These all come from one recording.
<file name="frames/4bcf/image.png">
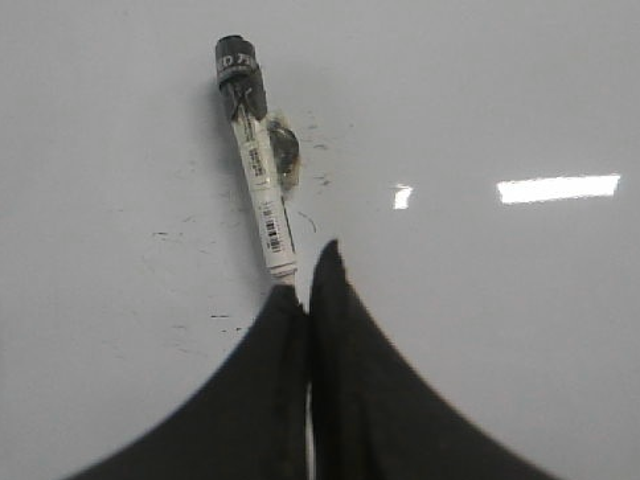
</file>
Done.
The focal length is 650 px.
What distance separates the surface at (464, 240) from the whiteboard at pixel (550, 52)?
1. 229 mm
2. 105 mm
2. 105 mm
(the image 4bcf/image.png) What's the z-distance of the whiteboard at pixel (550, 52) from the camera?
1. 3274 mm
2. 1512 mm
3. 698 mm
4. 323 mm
4. 323 mm
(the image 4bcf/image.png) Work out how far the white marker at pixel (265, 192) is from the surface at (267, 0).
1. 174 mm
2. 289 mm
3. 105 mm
3. 105 mm
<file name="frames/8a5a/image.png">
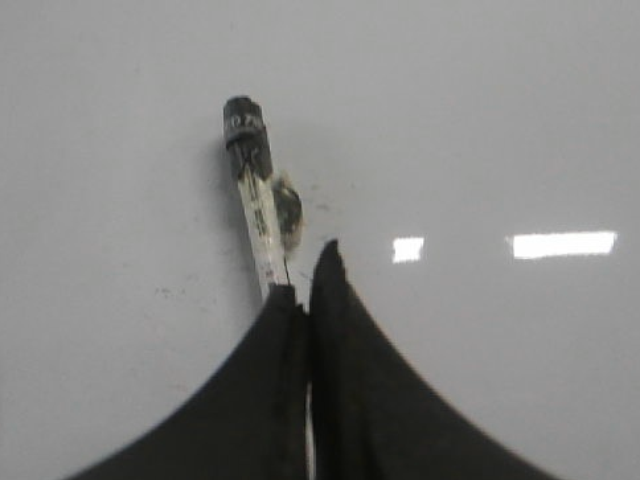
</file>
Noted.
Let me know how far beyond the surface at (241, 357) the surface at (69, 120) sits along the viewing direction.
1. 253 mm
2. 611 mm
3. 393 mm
1. 253 mm
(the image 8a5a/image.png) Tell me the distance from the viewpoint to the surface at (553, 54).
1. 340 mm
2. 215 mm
1. 340 mm
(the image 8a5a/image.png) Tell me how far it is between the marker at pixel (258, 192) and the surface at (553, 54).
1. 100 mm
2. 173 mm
2. 173 mm
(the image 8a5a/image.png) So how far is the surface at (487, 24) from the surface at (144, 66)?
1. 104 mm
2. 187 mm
2. 187 mm
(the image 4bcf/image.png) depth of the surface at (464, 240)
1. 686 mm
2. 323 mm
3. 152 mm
2. 323 mm
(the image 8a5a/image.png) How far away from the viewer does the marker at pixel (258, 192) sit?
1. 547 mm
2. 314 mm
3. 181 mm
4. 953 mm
2. 314 mm
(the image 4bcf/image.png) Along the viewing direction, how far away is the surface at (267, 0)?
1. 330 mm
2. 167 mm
1. 330 mm
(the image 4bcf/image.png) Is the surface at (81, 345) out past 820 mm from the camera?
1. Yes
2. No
2. No
